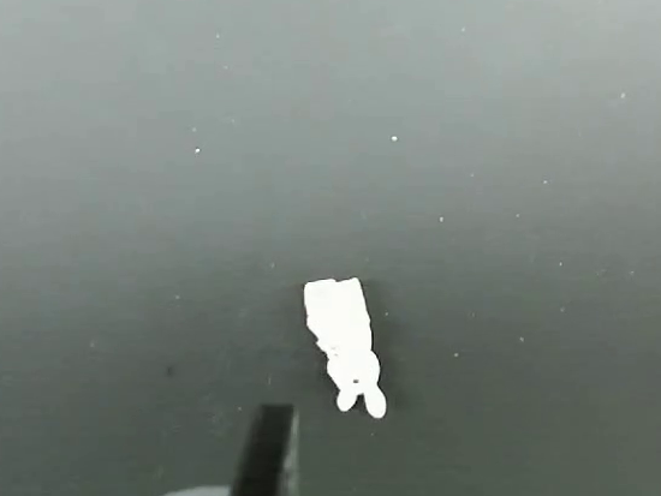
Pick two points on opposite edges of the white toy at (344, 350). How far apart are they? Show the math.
Actual size ≈ 8.4 cm
Edges: (329, 279), (355, 402)
Size in the image = √((355 − 329)² + (402 − 279)²) = 126 px
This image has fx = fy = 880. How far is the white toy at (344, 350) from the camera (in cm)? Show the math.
Distance from the camera = focal length × actual size ÷ size in the image = 880 × 8.4 ÷ 126 = 58.7 cm
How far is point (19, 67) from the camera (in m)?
0.514
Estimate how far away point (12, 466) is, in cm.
60.4
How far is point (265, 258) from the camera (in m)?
0.568
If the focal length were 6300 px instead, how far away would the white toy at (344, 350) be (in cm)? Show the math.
Distance from the camera = focal length × actual size ÷ size in the image = 6300 × 8.4 ÷ 126 = 420.0 cm
